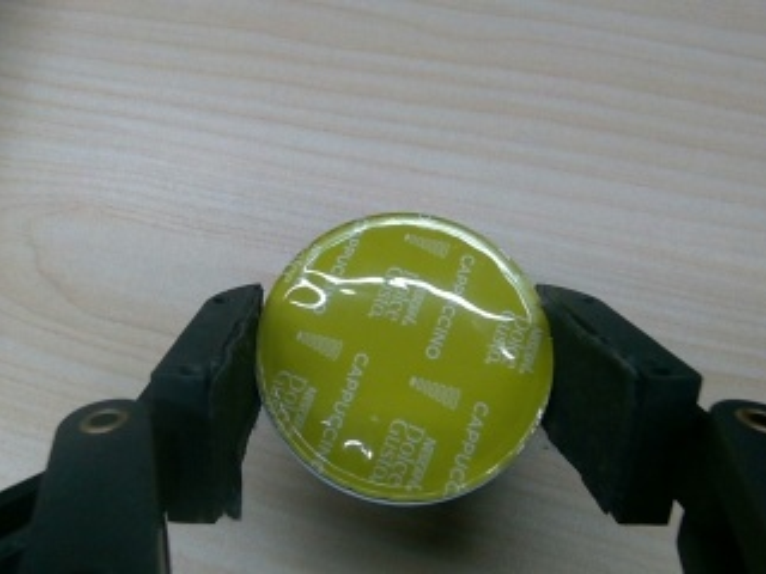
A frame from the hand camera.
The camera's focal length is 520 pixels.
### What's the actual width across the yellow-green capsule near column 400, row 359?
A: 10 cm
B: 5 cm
B

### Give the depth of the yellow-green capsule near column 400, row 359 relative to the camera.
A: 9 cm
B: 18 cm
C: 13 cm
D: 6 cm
A

